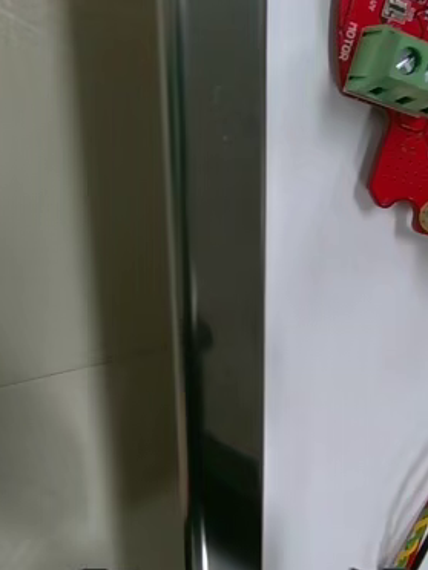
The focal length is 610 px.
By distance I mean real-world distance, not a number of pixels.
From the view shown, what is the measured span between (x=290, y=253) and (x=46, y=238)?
0.044m

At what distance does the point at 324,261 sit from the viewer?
116 millimetres

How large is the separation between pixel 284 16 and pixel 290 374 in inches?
2.60

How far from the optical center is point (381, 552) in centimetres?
15.1

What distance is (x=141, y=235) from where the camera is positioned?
0.099m

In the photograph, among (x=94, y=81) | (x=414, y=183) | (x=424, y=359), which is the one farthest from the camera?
(x=424, y=359)

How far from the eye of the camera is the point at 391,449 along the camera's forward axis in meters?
0.140

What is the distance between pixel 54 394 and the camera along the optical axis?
101 millimetres

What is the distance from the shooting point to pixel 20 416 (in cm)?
10.0

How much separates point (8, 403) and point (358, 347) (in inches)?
2.73

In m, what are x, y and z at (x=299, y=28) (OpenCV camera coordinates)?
(0.014, -0.042, 0.099)

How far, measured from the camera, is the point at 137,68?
3.57 inches

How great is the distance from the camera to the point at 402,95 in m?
0.097

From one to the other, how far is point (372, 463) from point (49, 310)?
0.084m

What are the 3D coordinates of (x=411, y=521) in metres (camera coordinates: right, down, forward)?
(0.051, 0.061, 0.152)

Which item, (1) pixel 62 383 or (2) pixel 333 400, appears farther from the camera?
(2) pixel 333 400

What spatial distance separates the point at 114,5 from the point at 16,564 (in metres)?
0.095

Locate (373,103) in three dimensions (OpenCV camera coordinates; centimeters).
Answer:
(2.9, -3.3, 10.8)

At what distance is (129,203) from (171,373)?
0.105ft

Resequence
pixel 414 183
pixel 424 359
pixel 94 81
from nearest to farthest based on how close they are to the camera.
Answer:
pixel 94 81 → pixel 414 183 → pixel 424 359

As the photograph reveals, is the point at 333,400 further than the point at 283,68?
Yes

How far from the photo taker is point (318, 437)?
0.130 meters
